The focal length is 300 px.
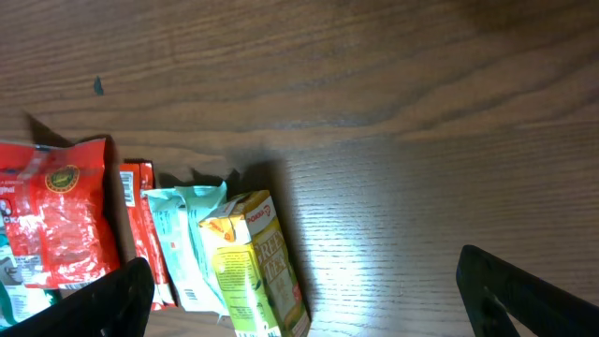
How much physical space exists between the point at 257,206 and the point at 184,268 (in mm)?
97

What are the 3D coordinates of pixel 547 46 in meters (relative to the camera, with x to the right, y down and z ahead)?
(0.153, -0.074, 0.184)

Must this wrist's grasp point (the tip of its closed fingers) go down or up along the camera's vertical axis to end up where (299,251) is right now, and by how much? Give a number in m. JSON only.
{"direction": "down", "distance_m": 0.037}

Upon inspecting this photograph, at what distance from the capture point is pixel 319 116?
0.230 meters

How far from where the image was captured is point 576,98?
0.611ft

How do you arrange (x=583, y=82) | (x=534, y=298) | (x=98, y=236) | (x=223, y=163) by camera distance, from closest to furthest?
(x=534, y=298)
(x=583, y=82)
(x=223, y=163)
(x=98, y=236)

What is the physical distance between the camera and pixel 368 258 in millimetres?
246

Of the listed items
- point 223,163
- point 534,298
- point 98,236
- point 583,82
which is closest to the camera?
point 534,298

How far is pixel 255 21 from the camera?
0.226 m

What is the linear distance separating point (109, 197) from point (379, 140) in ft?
0.869

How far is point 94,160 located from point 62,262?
0.342 feet

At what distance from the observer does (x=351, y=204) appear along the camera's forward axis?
0.785 feet

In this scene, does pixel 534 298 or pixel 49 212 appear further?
pixel 49 212

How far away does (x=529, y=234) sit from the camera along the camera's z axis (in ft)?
0.691

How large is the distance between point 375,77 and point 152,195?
8.27 inches

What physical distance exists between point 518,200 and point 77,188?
35.5 cm

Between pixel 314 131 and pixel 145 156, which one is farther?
pixel 145 156

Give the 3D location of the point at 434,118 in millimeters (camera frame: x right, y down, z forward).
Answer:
(95, -34, 209)

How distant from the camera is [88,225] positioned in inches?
11.00

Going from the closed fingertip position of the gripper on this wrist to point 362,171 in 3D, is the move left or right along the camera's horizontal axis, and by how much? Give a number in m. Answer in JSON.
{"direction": "right", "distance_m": 0.050}

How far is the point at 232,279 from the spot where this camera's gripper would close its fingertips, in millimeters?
138

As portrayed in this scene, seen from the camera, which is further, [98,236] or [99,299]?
[98,236]

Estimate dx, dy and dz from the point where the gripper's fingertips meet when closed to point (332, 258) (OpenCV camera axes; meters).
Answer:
(0.030, 0.042, 0.159)

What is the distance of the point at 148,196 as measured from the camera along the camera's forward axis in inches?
10.56

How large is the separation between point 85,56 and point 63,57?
0.027 metres

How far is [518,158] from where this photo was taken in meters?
0.202

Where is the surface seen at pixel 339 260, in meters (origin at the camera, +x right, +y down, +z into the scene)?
(0.035, 0.078, 0.253)
